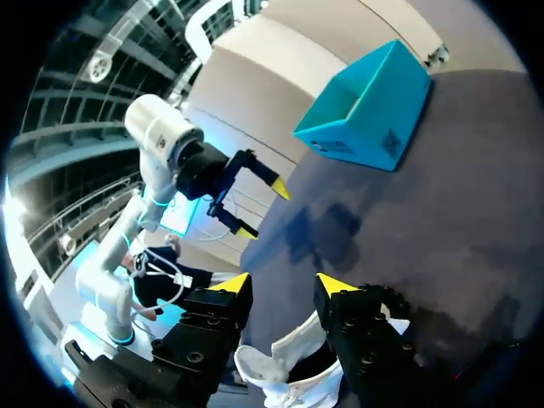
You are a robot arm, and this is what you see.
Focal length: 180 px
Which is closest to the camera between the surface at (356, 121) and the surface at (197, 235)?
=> The surface at (356, 121).
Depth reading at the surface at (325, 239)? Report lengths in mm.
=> 398 millimetres.
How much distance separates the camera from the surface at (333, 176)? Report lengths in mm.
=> 494 millimetres.
